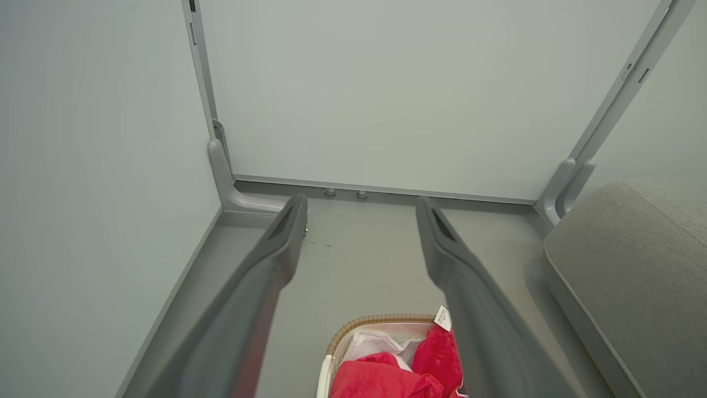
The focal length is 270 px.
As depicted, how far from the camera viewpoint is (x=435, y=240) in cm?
8.2

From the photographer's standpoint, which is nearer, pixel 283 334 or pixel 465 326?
pixel 465 326

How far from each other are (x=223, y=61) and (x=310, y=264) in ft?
1.647

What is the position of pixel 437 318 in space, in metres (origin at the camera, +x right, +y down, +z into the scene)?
(0.121, 0.192, 0.392)

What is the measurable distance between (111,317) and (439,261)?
1.461ft

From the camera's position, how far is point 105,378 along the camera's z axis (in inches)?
12.49

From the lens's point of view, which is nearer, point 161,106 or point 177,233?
point 161,106

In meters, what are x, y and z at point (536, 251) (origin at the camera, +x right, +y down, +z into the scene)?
(0.530, 0.184, 0.770)

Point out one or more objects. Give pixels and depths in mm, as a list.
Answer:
- basket (375, 320): 406 mm

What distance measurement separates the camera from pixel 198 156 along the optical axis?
1.691 feet

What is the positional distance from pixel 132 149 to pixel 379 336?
0.445 m

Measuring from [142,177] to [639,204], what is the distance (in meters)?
0.808

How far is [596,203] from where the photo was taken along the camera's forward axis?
51.9cm

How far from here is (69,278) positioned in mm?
264

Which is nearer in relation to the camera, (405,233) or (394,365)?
(394,365)

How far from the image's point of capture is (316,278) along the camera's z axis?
0.622 metres

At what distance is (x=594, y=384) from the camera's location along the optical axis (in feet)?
1.630

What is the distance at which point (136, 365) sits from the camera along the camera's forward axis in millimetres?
374
